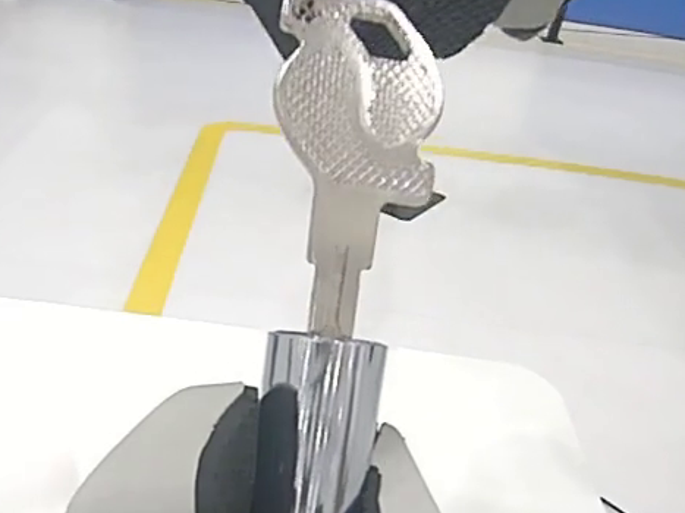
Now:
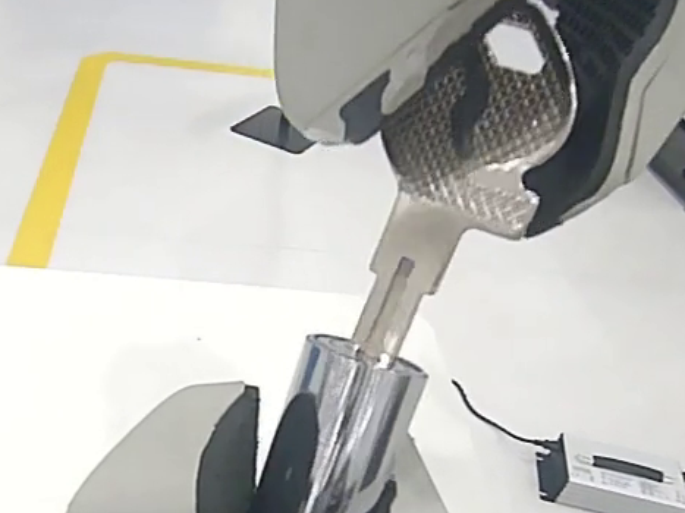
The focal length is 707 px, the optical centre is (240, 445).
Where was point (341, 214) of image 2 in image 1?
[442, 281]
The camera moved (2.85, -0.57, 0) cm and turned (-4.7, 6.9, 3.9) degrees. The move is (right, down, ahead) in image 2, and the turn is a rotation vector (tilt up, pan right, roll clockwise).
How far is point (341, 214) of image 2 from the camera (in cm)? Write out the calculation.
In image 1: (442, 281)
Lens distortion: small
Corrected for the turn = (442, 281) rotated by (4.7, -6.9, -3.9) degrees = (343, 213)
Shift in x = 343 - 341 = 2 px, too small to triangulate
Estimated depth: about 211.4 cm
